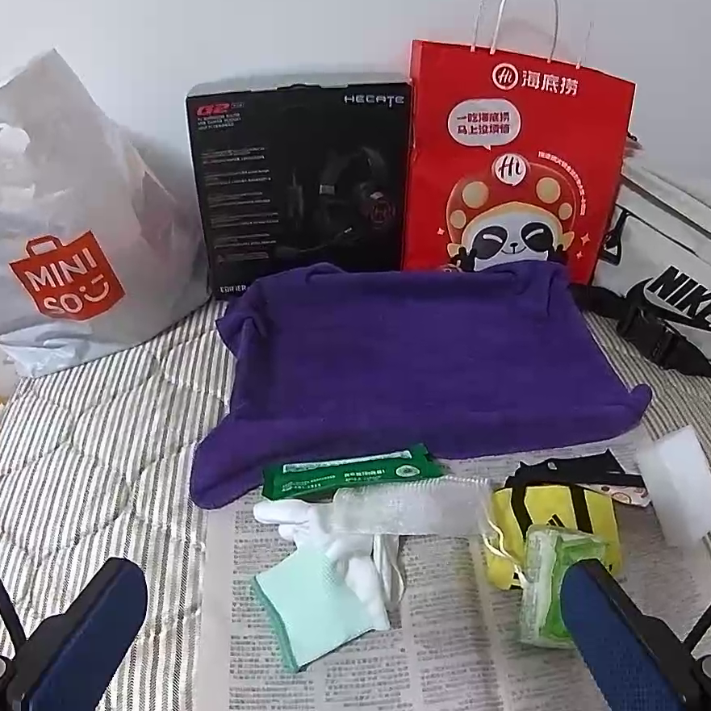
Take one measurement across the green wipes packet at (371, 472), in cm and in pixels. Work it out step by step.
True span ≈ 12.8 cm
Edge pixels: (262, 488), (438, 463)
Apparent span = √((438 - 262)² + (488 - 463)²) = 178 px
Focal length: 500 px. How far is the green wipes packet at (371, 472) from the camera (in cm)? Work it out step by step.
Depth = focal length · true span / apparent span = 500 · 12.8 / 178 = 36.0 cm
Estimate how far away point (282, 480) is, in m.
0.355
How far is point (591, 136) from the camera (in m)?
0.406
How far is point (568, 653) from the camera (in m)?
0.274
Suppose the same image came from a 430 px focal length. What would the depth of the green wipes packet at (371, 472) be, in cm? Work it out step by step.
Depth = focal length · true span / apparent span = 430 · 12.8 / 178 = 30.9 cm
